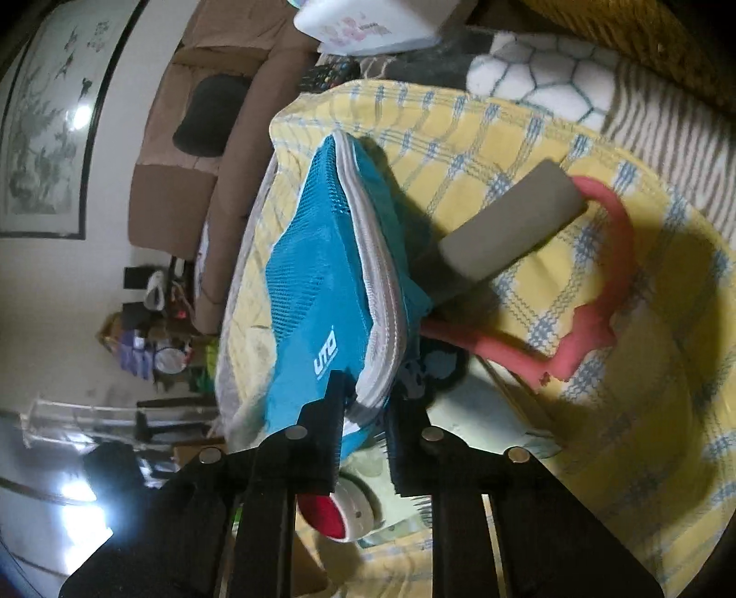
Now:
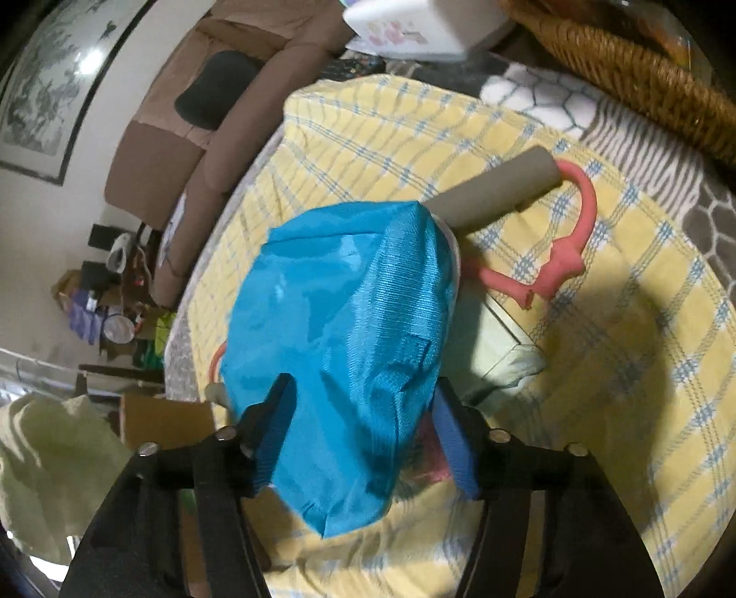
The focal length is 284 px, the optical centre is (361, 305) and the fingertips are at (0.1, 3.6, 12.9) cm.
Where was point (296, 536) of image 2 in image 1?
[347, 563]
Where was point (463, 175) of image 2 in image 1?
[460, 215]
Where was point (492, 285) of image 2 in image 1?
[500, 362]
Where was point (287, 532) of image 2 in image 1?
[339, 558]
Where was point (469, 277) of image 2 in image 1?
[474, 350]
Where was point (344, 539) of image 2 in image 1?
[381, 571]
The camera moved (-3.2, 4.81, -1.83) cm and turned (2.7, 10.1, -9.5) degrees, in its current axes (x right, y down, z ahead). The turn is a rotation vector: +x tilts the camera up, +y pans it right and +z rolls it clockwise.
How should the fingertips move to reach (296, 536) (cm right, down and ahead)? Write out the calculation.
Match in image 1: (347, 563)
Lens distortion: too large to triangulate
Depth by eye ~ 20.0 cm
Right of the camera ~ -6.3 cm
Down from the camera ~ 22.2 cm
Offset = (right, down, depth) - fingertips = (-6.3, 22.2, 20.0) - (0.1, 3.6, 12.9) = (-6.4, 18.6, 7.1) cm
If I closed now, would that point be between the fingertips? no
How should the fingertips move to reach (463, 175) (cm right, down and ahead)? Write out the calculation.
Match in image 1: (460, 215)
Lens distortion: too large to triangulate
Depth by eye ~ 16.2 cm
Right of the camera ~ 6.7 cm
Down from the camera ~ -8.4 cm
Offset = (right, down, depth) - fingertips = (6.7, -8.4, 16.2) - (0.1, 3.6, 12.9) = (6.6, -12.0, 3.3) cm
If I closed now, would that point be between the fingertips? no
